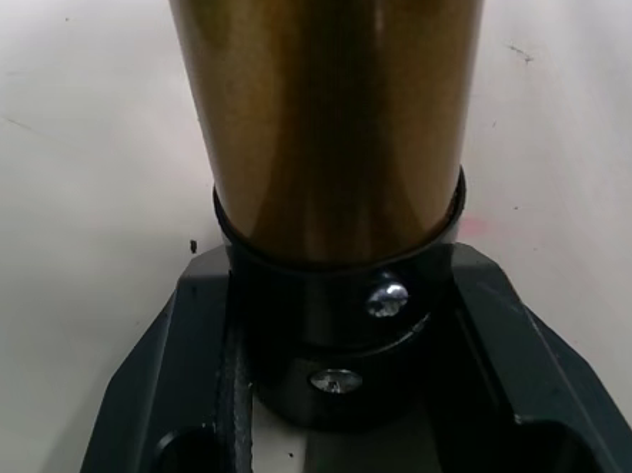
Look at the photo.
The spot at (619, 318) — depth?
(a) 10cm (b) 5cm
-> (a)
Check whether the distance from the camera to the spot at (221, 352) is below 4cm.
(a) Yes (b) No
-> (b)
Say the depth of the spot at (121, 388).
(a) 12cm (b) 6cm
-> (b)
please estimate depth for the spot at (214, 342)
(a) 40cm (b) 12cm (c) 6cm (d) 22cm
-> (c)
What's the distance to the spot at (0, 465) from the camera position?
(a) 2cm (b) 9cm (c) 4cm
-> (b)
